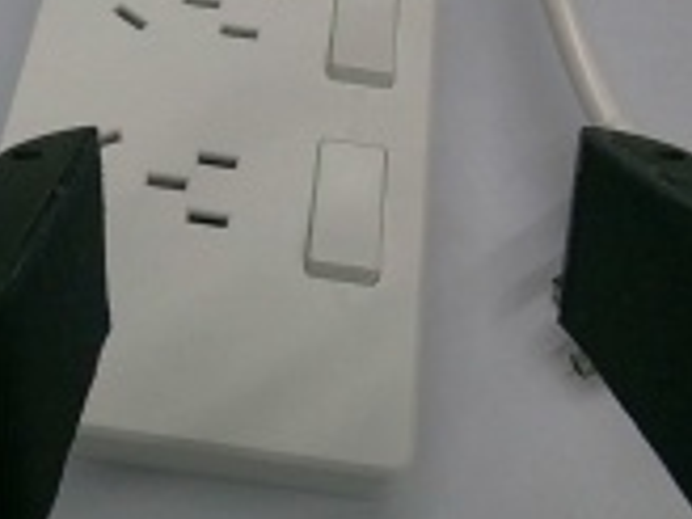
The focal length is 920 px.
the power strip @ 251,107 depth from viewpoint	0.183 metres
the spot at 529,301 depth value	0.203 metres
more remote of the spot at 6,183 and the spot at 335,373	the spot at 335,373
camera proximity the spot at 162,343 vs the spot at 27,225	the spot at 27,225
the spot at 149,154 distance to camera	0.176 metres
